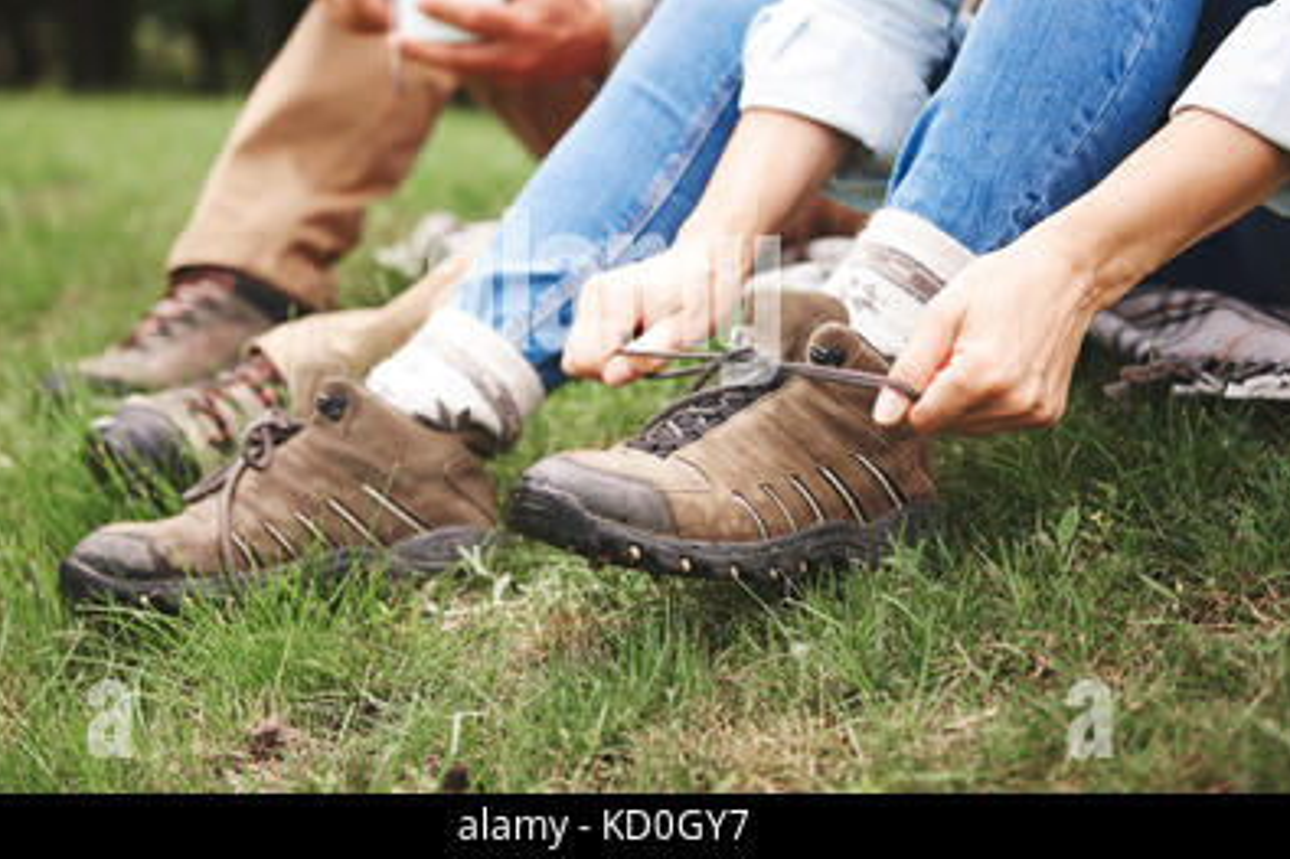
How long is the hiking boot at pixel <305, 507> in reality in meters? Reply in plain English. It's 0.3 metres long.
Looking at the hiking boot at pixel <305, 507>, how wide is it in meters? Reply in plain English. Around 0.1 metres across.
Of the white sock at pixel <462, 377> and the khaki trouser, which is a longer way from the camera? Reply in plain English. That would be the khaki trouser.
